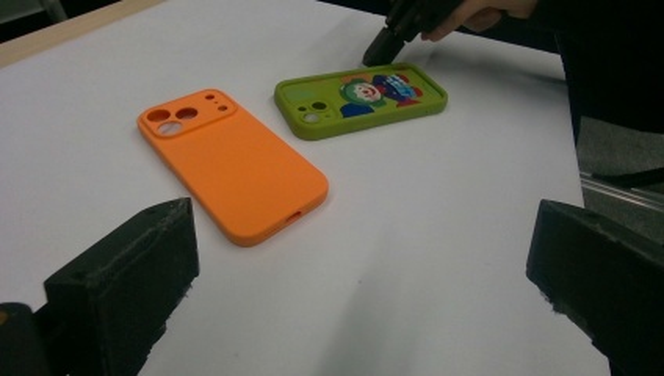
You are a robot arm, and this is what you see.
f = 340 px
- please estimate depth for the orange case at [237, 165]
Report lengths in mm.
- Roughly 232 millimeters from the viewpoint.
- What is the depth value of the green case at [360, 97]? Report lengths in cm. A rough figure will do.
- That's 30 centimeters.
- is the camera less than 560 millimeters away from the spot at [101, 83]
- Yes.
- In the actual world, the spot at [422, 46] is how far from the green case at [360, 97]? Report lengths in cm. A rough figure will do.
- Somewhere around 16 centimeters.
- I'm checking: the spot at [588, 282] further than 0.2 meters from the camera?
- No.
